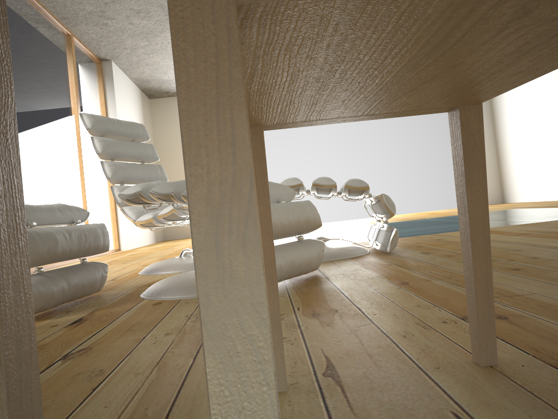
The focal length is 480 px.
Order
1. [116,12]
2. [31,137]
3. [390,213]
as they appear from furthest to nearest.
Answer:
[116,12]
[31,137]
[390,213]

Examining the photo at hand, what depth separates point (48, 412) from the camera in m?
0.73

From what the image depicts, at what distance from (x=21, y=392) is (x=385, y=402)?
44 centimetres

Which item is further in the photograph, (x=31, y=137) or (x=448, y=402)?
(x=31, y=137)

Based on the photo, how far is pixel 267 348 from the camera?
28 cm

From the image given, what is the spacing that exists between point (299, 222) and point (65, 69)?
13.8 ft

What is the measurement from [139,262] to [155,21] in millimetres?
2797

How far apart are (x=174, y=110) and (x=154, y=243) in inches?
94.5

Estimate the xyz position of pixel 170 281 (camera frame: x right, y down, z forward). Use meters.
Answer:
(-0.41, 0.33, 1.83)

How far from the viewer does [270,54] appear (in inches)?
15.0

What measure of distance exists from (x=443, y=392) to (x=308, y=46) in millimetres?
508

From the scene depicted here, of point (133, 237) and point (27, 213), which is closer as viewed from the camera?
point (27, 213)

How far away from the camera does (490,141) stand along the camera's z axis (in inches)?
335

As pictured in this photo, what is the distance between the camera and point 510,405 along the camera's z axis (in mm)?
587

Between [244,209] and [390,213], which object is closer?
[244,209]

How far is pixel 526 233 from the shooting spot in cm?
269

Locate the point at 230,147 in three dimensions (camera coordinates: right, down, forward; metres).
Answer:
(-0.03, -0.03, 0.28)

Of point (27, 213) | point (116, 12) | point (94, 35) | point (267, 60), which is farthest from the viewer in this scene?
point (94, 35)

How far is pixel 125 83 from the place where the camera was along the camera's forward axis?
6815 mm

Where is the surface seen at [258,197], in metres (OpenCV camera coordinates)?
(-0.03, 0.00, 0.69)

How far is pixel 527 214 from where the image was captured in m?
4.39

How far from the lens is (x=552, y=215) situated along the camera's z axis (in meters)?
3.95

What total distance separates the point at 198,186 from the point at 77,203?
5.08m
